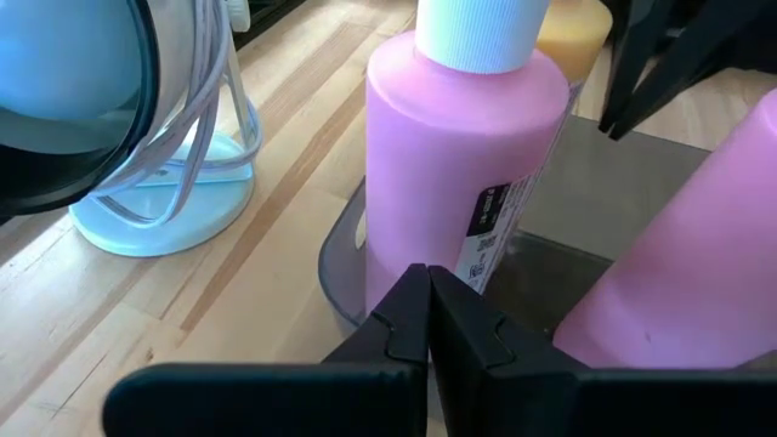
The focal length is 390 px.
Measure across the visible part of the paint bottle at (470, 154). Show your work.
Physical size ~ 4.5 cm
Opposite edges: (366, 154), (545, 155)
Apparent size = sqrt((545 - 366)**2 + (155 - 154)**2) = 179 px
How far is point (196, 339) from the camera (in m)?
0.189
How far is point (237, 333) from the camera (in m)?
0.192
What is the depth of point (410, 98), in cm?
8.5
